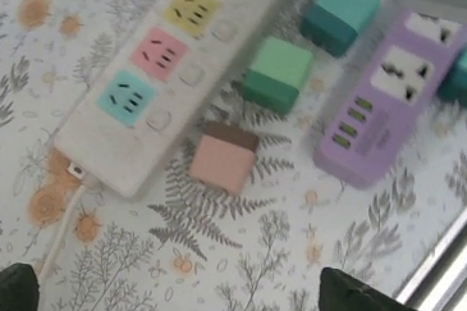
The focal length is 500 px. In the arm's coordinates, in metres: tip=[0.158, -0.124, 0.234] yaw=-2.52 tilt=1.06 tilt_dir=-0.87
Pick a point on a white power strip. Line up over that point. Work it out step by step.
White power strip: pixel (189, 33)
Where the gripper would land: (223, 295)
Error right in the picture ≈ -0.019 m
Error up in the picture ≈ 0.195 m
Picture right, in the arm's axes = (cos(yaw), sin(yaw)) = (cos(-2.52), sin(-2.52)) = (-0.813, -0.582)
Picture up, in the arm's axes = (-sin(yaw), cos(yaw)) = (0.582, -0.813)
Move = error right × picture right + error up × picture up = -0.019 × (-0.813, -0.582) + 0.195 × (0.582, -0.813) = (0.129, -0.147) m
New position = tip + move = (0.158, -0.124) + (0.129, -0.147) = (0.287, -0.271) m
Distance to move = √(0.129² + (-0.147)²) = 0.196 m
Lined up before the move (within 0.02 m)? 0.196 ≥ 0.02, so no
